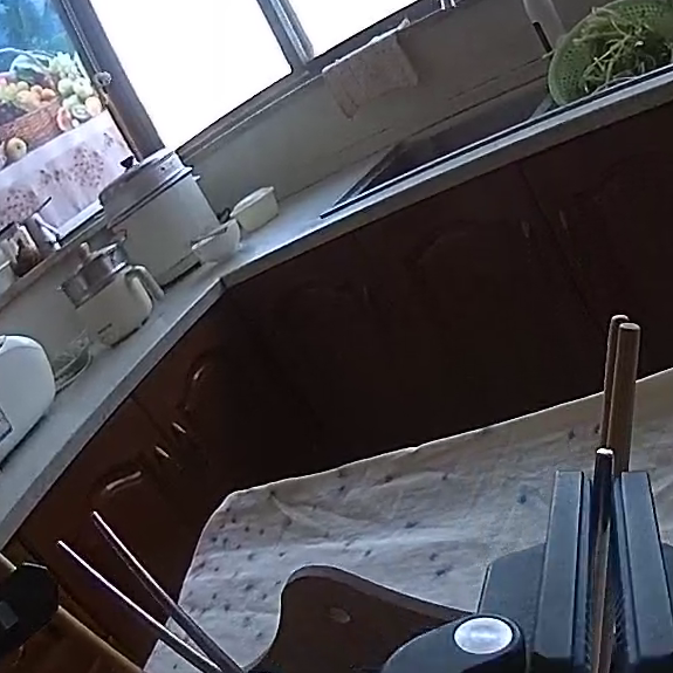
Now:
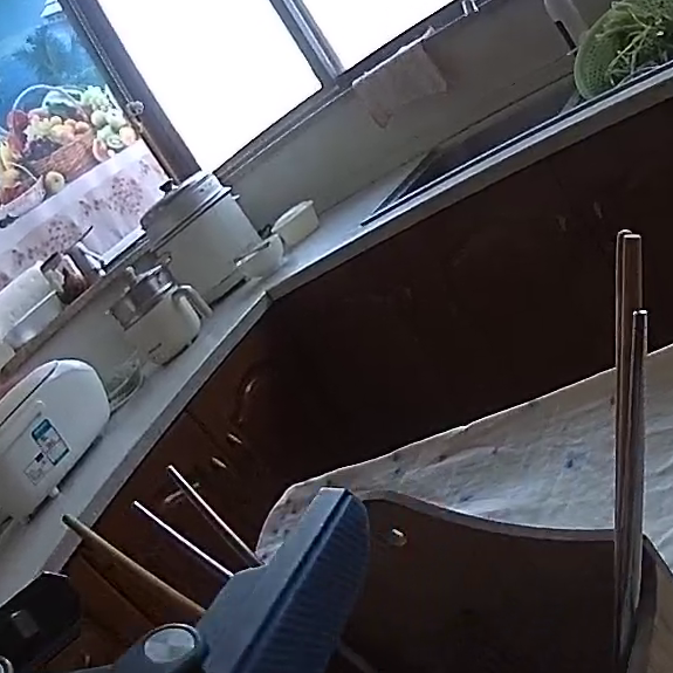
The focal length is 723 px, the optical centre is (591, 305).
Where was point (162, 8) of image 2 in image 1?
out of view
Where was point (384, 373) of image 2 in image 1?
[334, 370]
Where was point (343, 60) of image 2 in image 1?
[315, 45]
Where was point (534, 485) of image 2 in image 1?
[485, 517]
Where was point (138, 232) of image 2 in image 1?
[96, 206]
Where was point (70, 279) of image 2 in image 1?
[25, 250]
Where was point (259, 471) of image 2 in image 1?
[204, 462]
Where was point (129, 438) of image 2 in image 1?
[73, 420]
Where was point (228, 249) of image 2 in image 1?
[185, 231]
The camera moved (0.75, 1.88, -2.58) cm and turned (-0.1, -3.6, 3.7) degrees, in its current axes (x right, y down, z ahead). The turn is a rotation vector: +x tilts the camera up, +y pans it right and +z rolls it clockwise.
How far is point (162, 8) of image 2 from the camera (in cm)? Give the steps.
Match in image 1: out of view, so can't triangulate
Depth ≈ 191.2 cm
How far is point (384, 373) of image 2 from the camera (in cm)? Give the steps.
Match in image 1: (334, 370)
Lens distortion: too large to triangulate
Depth ≈ 152.4 cm
